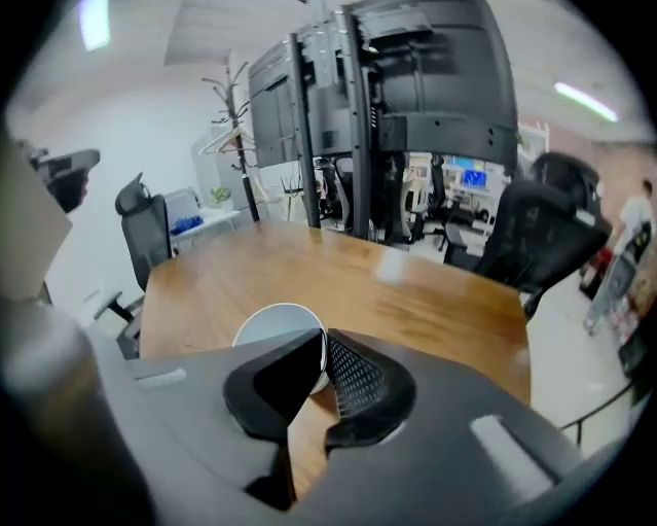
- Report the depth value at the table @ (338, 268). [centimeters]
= 34.6
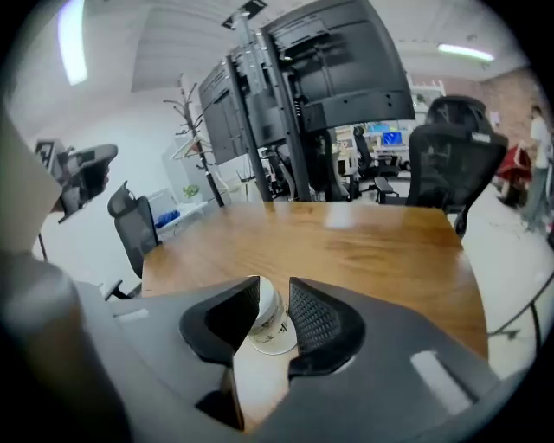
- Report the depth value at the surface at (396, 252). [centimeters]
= 17.7
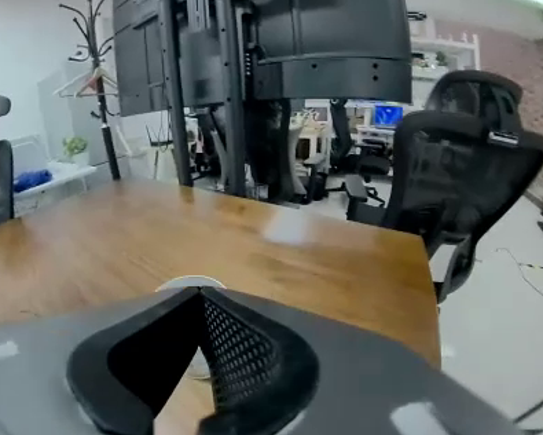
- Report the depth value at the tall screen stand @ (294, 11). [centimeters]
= 41.7
